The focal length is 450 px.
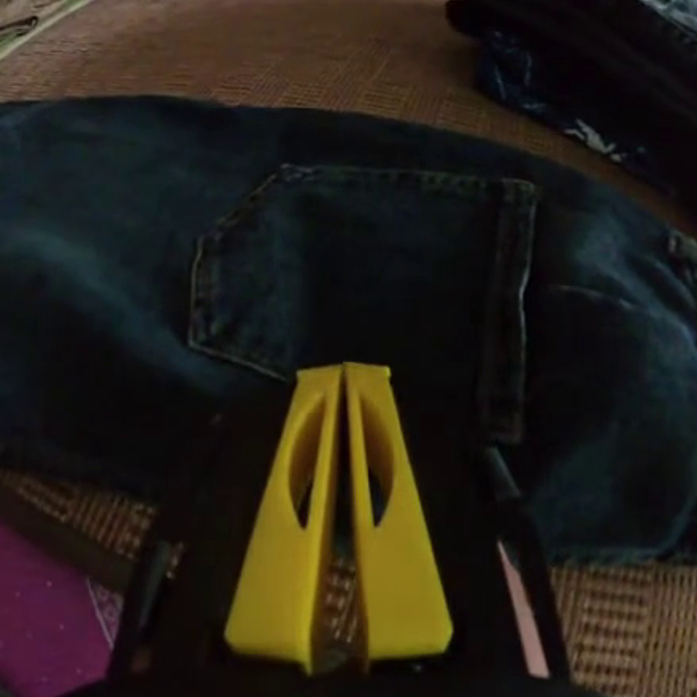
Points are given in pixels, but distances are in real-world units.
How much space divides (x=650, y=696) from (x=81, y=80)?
68.6cm

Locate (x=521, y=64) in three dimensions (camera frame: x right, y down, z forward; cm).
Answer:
(15.1, -25.2, 34.1)

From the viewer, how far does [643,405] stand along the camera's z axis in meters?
0.16

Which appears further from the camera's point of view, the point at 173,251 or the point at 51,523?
the point at 173,251

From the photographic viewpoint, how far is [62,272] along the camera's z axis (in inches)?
9.36

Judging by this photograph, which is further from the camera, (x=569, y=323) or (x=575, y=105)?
(x=575, y=105)

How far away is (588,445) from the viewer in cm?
16.1

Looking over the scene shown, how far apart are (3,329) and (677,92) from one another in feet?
1.59

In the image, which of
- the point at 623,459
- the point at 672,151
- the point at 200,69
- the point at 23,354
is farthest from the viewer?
the point at 200,69

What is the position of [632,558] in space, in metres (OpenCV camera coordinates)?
(0.121, 0.087, 0.157)

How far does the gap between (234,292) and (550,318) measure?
15.8 cm

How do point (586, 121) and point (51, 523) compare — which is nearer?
point (51, 523)

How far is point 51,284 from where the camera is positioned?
233 mm

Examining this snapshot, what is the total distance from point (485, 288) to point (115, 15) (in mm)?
691

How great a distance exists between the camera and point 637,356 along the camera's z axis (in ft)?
0.56

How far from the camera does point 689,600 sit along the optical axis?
168mm

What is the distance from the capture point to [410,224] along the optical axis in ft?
0.81

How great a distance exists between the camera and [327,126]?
1.025 feet

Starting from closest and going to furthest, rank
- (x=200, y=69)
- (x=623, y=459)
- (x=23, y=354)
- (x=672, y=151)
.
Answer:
(x=623, y=459) → (x=23, y=354) → (x=672, y=151) → (x=200, y=69)

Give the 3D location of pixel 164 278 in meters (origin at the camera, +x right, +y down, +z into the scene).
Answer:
(-0.103, -0.040, 0.242)

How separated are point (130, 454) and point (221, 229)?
0.14 metres

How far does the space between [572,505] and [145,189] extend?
12.11 inches

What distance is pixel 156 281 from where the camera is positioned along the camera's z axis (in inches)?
9.50
